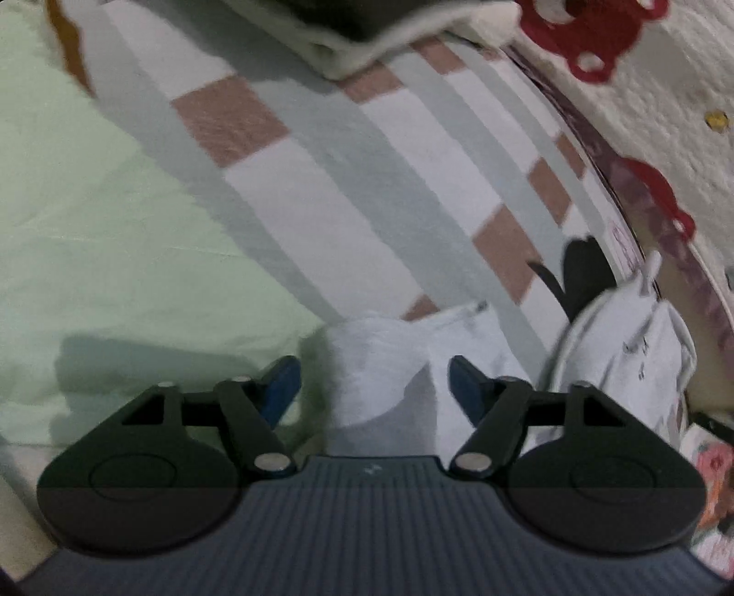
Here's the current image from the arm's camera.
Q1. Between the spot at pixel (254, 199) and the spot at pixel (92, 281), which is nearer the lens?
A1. the spot at pixel (92, 281)

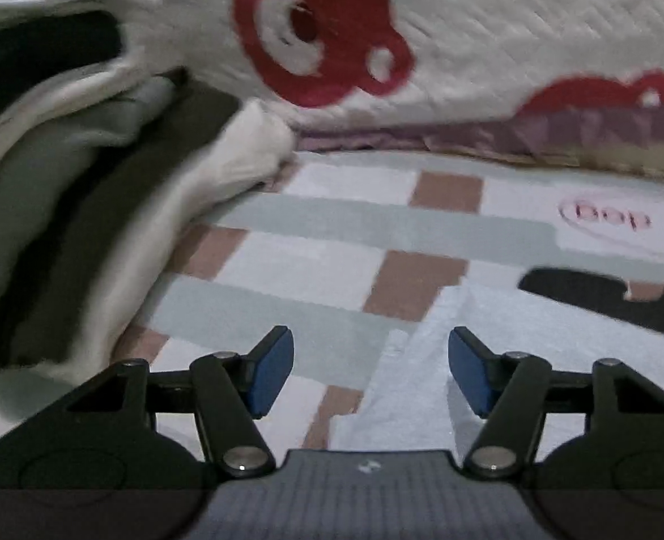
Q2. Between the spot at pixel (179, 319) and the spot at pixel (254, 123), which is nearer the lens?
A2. the spot at pixel (179, 319)

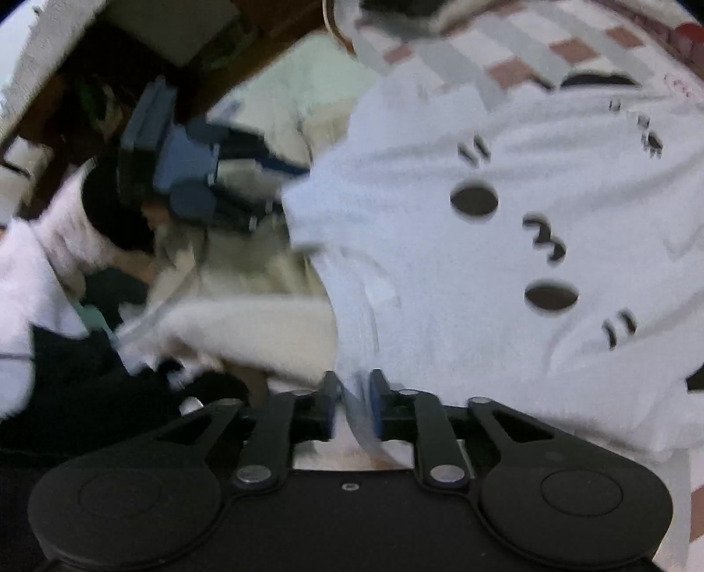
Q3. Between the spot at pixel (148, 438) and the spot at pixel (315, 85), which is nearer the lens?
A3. the spot at pixel (148, 438)

